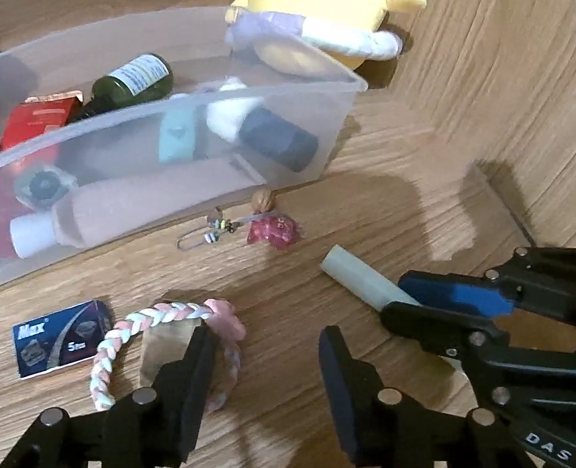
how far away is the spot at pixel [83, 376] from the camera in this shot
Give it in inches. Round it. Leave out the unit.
4
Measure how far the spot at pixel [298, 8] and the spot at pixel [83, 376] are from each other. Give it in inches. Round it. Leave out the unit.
12
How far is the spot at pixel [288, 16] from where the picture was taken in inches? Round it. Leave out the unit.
9
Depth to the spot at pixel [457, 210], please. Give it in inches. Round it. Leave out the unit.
9
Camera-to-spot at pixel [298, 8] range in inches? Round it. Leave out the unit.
9
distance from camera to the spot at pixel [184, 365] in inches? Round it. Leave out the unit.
4
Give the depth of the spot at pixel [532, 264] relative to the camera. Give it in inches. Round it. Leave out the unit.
5
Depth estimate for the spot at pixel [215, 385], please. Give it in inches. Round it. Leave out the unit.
5
